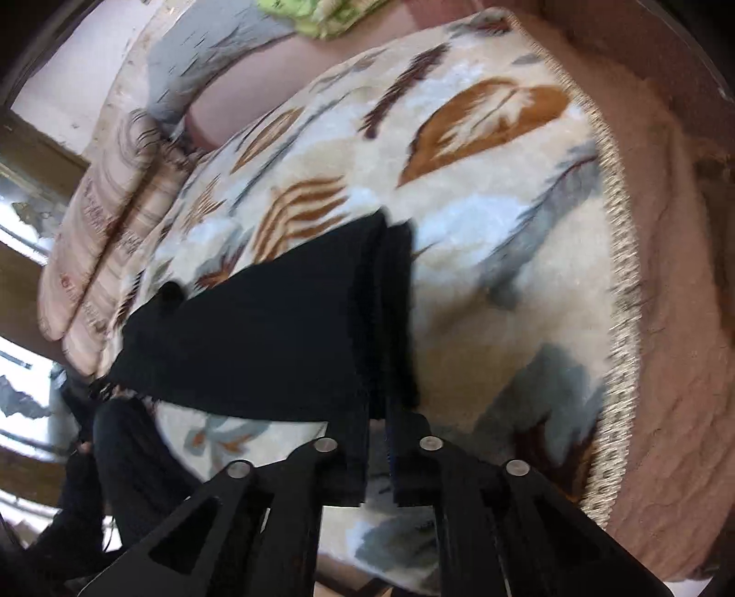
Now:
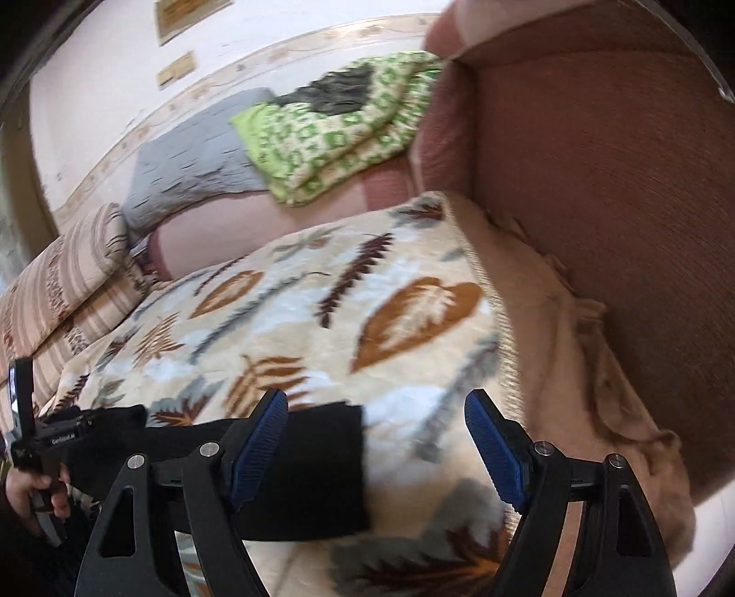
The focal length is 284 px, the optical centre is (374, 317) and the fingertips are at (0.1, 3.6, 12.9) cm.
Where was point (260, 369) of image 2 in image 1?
[291, 197]
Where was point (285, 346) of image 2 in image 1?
[321, 166]
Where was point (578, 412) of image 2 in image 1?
[704, 282]
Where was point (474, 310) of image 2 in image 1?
[561, 113]
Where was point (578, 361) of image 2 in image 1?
[703, 209]
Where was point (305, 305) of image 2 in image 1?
[347, 120]
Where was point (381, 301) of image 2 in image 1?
[440, 104]
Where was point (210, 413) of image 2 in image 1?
[242, 262]
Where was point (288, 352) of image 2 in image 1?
[325, 173]
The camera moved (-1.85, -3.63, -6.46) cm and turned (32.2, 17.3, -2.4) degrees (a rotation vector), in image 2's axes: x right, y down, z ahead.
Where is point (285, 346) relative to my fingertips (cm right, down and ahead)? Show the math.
Same point in image 1: (321, 166)
Lens distortion: large, but it mostly cancels out here
With the camera's turn undone = (321, 166) rotated by (-32.2, -17.3, 2.4) degrees = (238, 330)
Disparity in x = 238 - 285 = -47 px
Pixels from centre = 238 - 374 = -136 px
Depth = (focal length · move right - pixels from centre · move ahead) / disparity = (284 · (-1.85) - (-136) · (-6.46)) / (-47) = (-525.4 - 878.56) / (-47) = -1403.96 / (-47) = 29.9 cm
Right of the camera ≈ -9.8 cm
Down from the camera ≈ 3.1 cm
Offset = (right, down, depth) - fingertips = (-9.8, 3.1, 29.9) - (0.1, 3.6, 12.9) = (-9.9, -0.5, 17.0) cm
Between the fingers? no
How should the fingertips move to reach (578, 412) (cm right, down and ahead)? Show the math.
Same point in image 1: (704, 282)
Lens distortion: too large to triangulate
Estimated depth ≈ 17.2 cm
Right of the camera ≈ 16.1 cm
Down from the camera ≈ 7.5 cm
Offset = (right, down, depth) - fingertips = (16.1, 7.5, 17.2) - (0.1, 3.6, 12.9) = (16.0, 3.9, 4.3) cm
Between the fingers? no
